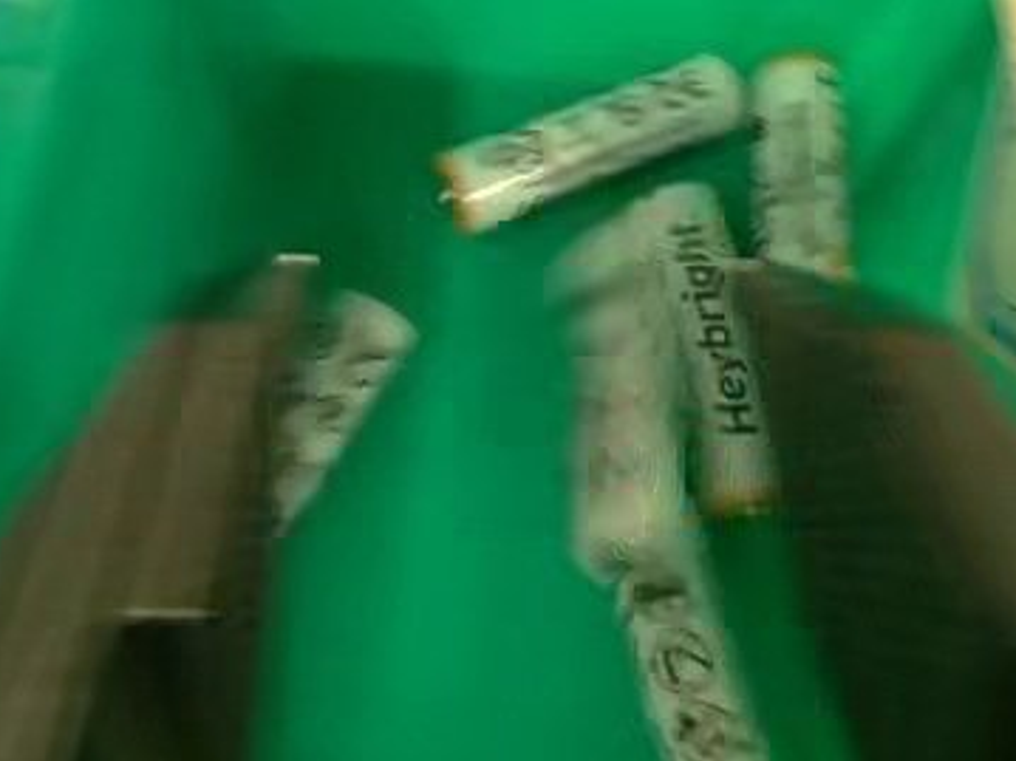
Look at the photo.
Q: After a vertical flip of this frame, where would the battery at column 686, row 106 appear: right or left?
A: right
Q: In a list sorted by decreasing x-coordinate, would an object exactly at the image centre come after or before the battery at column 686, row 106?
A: after
